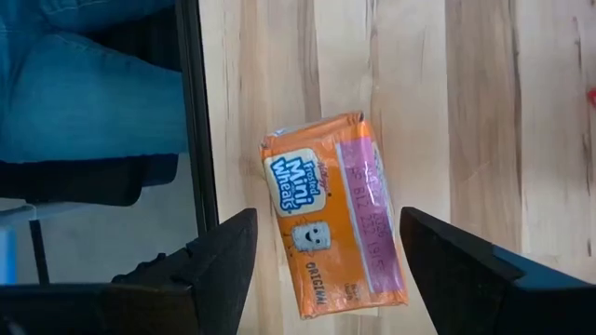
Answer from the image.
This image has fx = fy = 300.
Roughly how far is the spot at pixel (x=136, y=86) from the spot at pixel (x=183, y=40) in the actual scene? The spot at pixel (x=136, y=86) and the spot at pixel (x=183, y=40) are 36cm apart.
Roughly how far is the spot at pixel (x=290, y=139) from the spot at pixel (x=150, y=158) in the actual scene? The spot at pixel (x=290, y=139) and the spot at pixel (x=150, y=158) are 63cm apart.
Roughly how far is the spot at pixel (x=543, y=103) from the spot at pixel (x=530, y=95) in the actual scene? The spot at pixel (x=543, y=103) and the spot at pixel (x=530, y=95) are 1cm apart.
